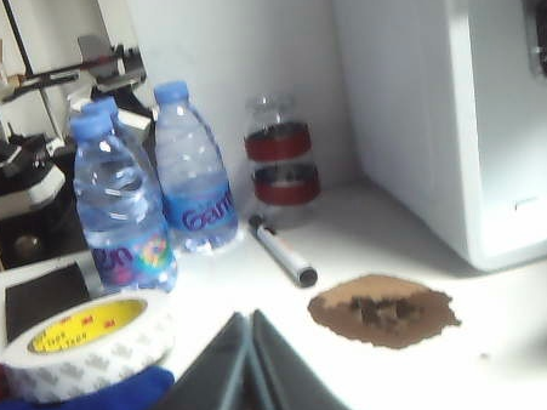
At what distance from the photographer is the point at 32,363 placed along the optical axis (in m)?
0.358

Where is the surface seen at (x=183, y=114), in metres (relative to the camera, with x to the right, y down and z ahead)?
(-0.084, -0.084, 0.508)

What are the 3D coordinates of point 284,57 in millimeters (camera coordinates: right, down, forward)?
(11, -156, 580)

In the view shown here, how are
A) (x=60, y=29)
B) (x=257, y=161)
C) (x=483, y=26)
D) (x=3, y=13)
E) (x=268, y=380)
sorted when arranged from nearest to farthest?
1. (x=268, y=380)
2. (x=483, y=26)
3. (x=257, y=161)
4. (x=3, y=13)
5. (x=60, y=29)

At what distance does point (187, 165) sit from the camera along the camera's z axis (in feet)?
1.682

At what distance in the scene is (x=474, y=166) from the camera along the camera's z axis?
1.279ft

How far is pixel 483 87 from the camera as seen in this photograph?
39.0cm

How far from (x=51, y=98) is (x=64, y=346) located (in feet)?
12.852

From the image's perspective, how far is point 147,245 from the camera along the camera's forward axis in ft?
1.520

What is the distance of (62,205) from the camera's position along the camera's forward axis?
2989 millimetres

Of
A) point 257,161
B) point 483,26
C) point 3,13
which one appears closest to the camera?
point 483,26

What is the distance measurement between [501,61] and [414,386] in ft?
0.727

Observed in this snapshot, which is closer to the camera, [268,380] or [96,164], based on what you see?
[268,380]

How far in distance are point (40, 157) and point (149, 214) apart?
303.1 cm

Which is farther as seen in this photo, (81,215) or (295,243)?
(295,243)

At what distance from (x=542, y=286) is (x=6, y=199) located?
272.5 centimetres

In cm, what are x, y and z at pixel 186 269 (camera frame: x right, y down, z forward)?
(-8.3, 6.2, 51.9)

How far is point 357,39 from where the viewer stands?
1.742 ft

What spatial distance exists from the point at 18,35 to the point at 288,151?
4.239 meters

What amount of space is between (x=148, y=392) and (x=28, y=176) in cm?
280.1

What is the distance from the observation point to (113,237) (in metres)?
0.454

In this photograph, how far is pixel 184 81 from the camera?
56.6cm

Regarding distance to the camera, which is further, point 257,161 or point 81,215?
point 257,161
